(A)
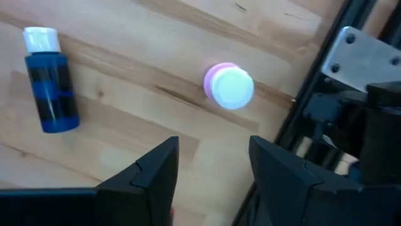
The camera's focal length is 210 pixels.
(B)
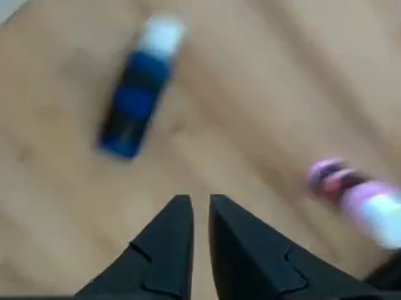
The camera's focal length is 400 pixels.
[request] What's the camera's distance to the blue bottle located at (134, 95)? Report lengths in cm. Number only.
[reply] 27.2
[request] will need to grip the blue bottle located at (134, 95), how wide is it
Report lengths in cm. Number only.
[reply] 3.0
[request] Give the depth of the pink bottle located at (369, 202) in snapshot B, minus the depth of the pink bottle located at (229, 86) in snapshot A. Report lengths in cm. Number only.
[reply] 11.3
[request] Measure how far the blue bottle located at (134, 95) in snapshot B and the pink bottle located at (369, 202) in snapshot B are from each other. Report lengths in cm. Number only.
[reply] 16.3
